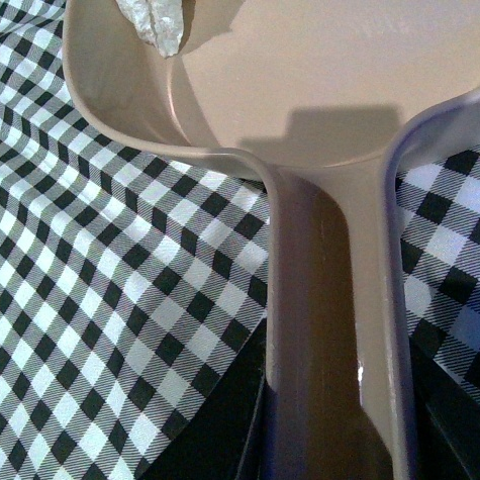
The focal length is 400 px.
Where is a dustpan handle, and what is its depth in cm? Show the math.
Location: (340, 389)
Edge pixels: (268, 324), (403, 324)
Size in the image = 403 - 268 = 135 px
True size ≈ 2.7 cm
Depth = focal length · true size / size in the image = 400 · 2.7 / 135 = 8.0 cm
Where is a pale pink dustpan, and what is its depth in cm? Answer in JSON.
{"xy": [306, 96], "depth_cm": 17.3}
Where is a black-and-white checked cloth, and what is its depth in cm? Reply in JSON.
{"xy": [117, 258], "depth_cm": 18.7}
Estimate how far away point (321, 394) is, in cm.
8.5
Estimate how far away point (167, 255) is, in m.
0.180
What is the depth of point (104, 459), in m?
0.162
